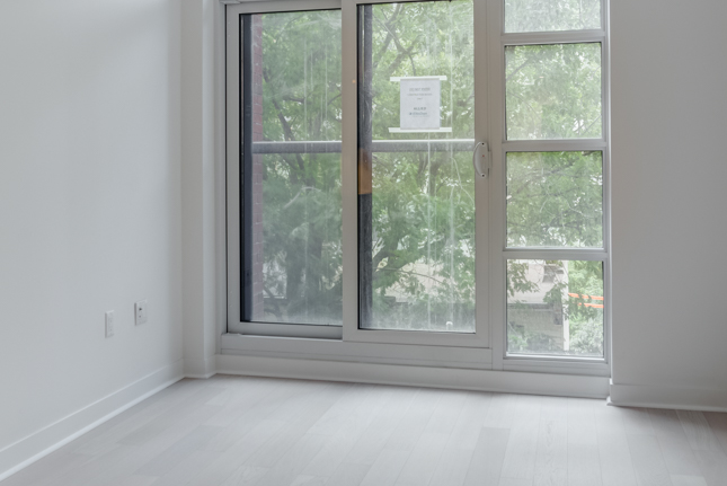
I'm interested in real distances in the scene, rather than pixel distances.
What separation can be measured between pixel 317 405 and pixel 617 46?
2334 mm

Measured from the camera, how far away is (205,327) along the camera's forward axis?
474 centimetres

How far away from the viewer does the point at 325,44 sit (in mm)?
4689

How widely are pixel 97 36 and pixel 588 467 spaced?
2.84 metres

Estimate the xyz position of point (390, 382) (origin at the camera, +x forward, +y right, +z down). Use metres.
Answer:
(4.66, 0.15, 0.75)

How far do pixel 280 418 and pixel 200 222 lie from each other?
4.13 ft

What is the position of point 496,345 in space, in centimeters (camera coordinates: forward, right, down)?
(456, 72, 54)

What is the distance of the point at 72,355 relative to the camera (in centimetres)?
370

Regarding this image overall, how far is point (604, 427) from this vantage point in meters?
3.90

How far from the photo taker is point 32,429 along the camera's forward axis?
3.45 meters

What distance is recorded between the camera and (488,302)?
14.9ft

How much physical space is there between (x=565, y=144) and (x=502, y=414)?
143cm

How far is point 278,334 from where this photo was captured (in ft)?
15.9

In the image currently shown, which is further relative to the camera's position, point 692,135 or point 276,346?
point 276,346

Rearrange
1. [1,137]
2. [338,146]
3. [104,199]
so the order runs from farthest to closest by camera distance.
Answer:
[338,146]
[104,199]
[1,137]

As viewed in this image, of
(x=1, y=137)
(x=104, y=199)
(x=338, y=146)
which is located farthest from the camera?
(x=338, y=146)

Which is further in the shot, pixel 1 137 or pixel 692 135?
pixel 692 135

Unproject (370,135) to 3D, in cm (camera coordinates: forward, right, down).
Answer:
(465, 4, -62)

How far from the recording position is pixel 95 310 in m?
3.86

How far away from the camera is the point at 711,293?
4.10 meters

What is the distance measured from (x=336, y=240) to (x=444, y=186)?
0.70 meters

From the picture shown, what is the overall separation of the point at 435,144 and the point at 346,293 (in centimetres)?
97

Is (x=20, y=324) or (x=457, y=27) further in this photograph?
(x=457, y=27)
